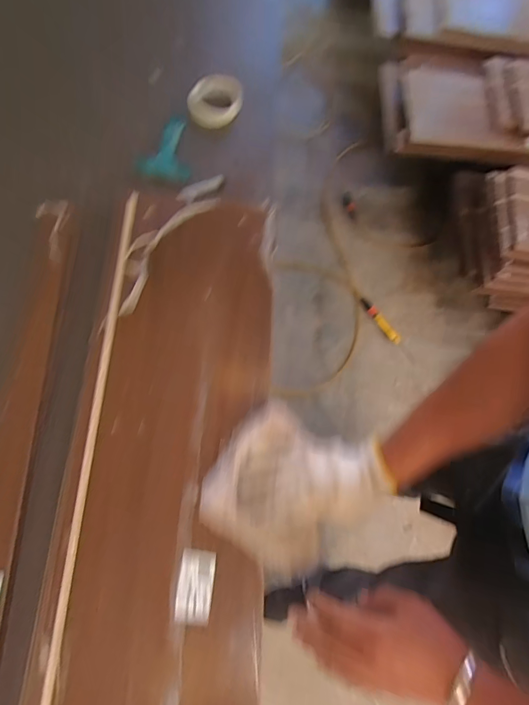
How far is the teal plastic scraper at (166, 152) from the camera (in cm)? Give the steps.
Edges: (172, 118), (172, 183)
Actual span ~ 11.8 cm
Span in pixels = 183 - 118 = 65 px
Focal length ~ 370 px
Distance from the camera = focal length * actual span / span in pixels = 370 * 11.8 / 65 = 67.2 cm
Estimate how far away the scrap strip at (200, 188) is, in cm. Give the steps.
Edges: (176, 199), (224, 179)
Actual span ~ 9.4 cm
Span in pixels = sqrt((224 - 176)**2 + (199 - 179)**2) = 52 px
Distance from the camera = focal length * actual span / span in pixels = 370 * 9.4 / 52 = 66.9 cm
